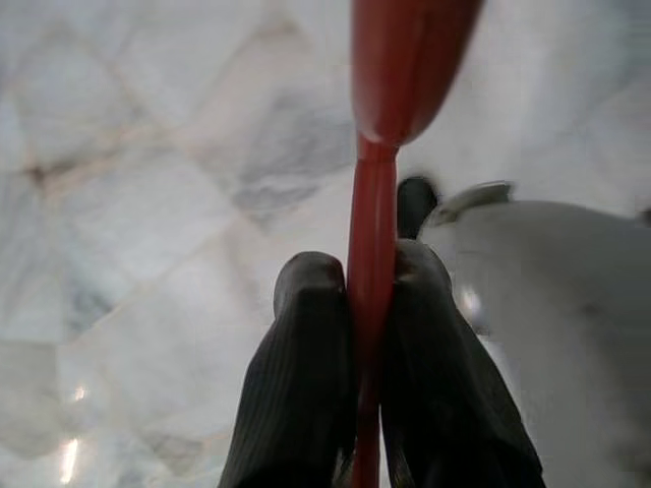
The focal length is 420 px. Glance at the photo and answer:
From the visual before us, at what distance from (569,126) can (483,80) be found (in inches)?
5.28

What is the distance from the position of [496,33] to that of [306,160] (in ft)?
1.03

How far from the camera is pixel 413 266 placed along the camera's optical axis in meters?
0.08

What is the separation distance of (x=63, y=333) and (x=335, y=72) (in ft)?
2.28

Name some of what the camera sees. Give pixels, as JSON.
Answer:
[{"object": "thin red hanger", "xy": [373, 244]}]

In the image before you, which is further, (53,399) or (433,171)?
(53,399)

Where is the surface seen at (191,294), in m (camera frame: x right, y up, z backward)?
(-0.236, -0.088, -0.708)

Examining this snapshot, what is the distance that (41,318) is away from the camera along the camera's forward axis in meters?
0.79

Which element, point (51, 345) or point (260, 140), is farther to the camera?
point (51, 345)

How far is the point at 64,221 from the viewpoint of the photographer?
72.6 cm

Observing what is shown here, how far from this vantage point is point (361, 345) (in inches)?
2.88

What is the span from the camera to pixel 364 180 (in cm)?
7.3

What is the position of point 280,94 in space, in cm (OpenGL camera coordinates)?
(-7.2, 22.3, -61.3)

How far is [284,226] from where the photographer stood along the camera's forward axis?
0.66 metres

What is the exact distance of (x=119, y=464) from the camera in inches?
32.59

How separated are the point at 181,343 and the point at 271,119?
0.42 meters

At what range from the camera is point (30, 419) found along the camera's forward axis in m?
0.85

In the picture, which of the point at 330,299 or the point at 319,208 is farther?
the point at 319,208
